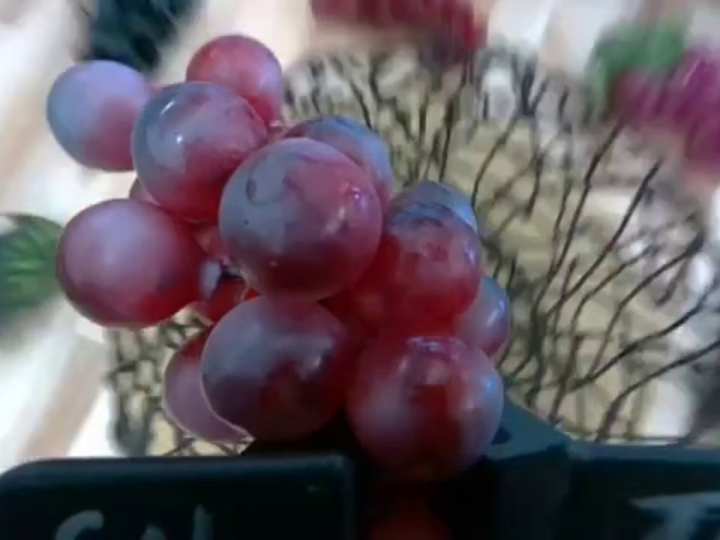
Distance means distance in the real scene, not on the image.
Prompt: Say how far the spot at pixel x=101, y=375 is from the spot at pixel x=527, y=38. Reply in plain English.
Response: Just about 404 mm.

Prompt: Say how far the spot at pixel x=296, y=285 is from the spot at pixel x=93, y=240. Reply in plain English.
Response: Just about 34 mm.

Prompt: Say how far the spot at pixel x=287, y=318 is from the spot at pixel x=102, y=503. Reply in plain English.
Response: Just about 35 mm.

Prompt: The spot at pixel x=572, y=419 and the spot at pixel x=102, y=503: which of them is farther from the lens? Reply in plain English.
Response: That would be the spot at pixel x=572, y=419.

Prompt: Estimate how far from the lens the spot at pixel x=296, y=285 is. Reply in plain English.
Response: Approximately 67 mm.

